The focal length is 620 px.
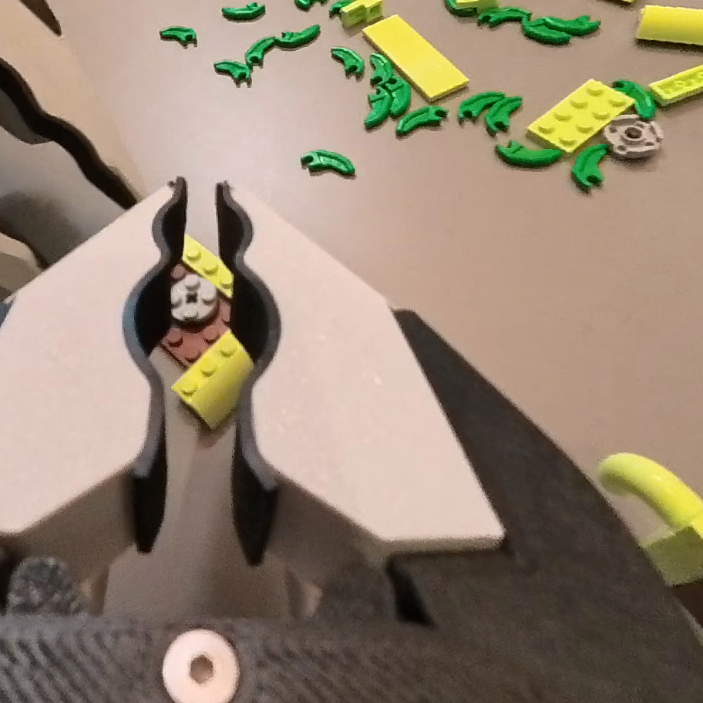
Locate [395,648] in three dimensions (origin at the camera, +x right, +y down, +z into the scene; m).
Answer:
(0.002, 0.024, 0.059)

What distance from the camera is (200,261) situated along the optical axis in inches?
7.60

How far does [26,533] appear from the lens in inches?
2.44

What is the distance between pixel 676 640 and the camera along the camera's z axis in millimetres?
70

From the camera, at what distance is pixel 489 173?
0.214m

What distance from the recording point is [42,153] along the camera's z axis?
0.221 m

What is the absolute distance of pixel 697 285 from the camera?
197mm

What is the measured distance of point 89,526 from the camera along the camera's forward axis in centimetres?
6.7

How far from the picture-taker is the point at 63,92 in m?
0.162

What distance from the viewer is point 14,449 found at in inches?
2.68
